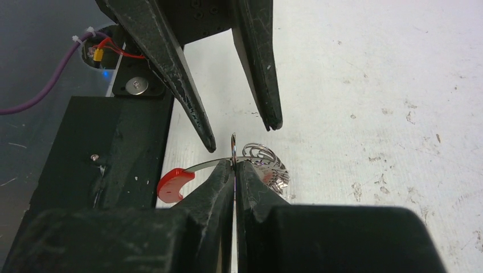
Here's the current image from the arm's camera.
Sideways, where's the shiny red sleeve at [174, 185] compared to the fingertips?

1.8 inches to the left.

How far ahead along the tool axis is the shiny red sleeve at [174, 185] from the TCP?

0.3 inches.

